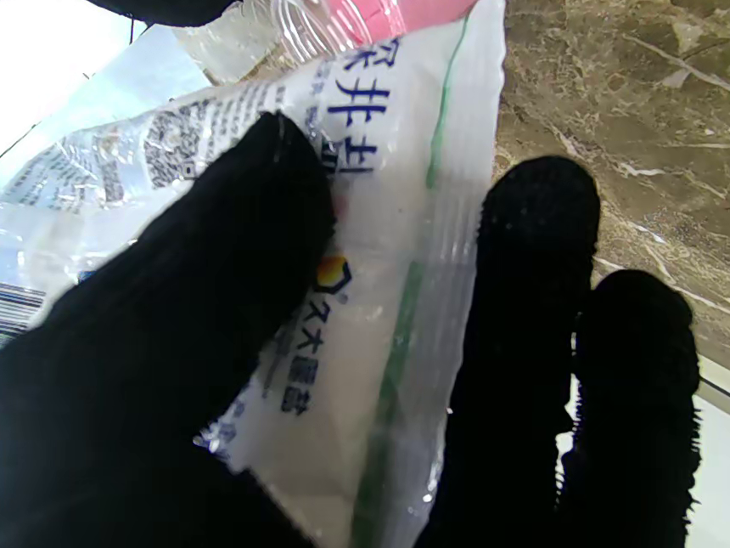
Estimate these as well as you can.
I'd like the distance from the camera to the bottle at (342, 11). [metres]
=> The camera is 0.183 m from the bottle at (342, 11).
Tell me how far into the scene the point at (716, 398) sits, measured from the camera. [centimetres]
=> Estimated at 45.2 cm.
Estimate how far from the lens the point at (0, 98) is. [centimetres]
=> Somewhere near 251.7 cm.
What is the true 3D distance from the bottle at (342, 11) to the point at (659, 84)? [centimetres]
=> It's about 17.2 cm.
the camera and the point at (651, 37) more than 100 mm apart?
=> yep
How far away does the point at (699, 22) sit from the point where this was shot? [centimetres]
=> The camera is 21.1 cm from the point at (699, 22).
